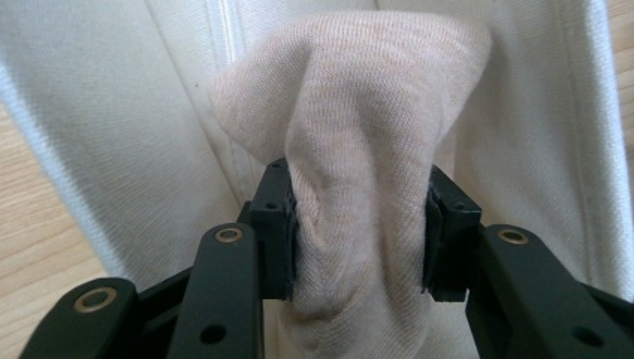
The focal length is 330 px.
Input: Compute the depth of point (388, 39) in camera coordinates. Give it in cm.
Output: Around 8.4 cm.
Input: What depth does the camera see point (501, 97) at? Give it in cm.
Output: Around 8.7 cm.
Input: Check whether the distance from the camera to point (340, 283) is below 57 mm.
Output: No.
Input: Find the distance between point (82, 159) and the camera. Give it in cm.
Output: Around 6.3 cm.
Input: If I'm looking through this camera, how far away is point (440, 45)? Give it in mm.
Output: Around 84 mm.
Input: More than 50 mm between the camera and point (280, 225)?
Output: Yes.
